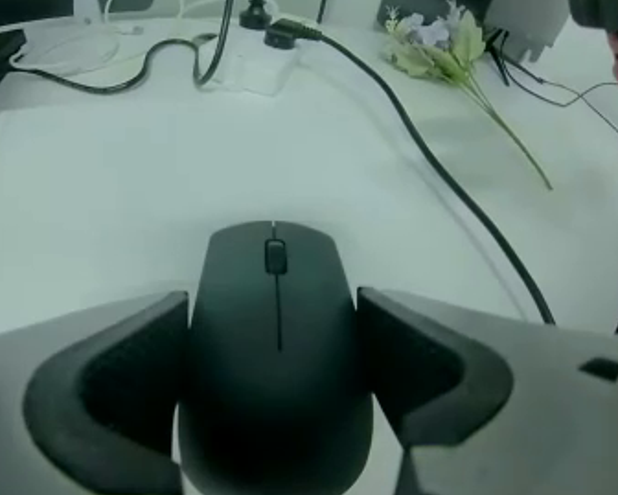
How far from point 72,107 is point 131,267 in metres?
0.169

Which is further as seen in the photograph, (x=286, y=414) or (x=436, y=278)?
(x=436, y=278)

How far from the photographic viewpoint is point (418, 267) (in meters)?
0.179

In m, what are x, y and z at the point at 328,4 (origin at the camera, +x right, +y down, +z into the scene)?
(0.076, -0.638, 0.560)

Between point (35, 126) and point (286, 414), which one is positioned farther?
point (35, 126)

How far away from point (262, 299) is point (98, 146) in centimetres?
16.3

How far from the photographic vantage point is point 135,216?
0.143 meters

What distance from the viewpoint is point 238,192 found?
0.171 meters

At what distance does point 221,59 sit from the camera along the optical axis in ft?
0.684

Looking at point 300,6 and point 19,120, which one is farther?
point 300,6

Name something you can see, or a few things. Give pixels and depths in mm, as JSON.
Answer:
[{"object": "black computer mouse", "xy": [276, 363], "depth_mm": 106}]

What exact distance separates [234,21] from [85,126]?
0.793 ft

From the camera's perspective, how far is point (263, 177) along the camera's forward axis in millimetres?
183

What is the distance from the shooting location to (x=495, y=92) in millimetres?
416

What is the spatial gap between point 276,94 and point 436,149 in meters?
0.168

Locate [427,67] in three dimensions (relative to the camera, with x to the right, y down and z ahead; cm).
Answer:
(18.2, -24.6, 33.3)

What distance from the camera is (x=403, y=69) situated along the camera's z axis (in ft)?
1.128

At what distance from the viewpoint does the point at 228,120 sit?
203 mm
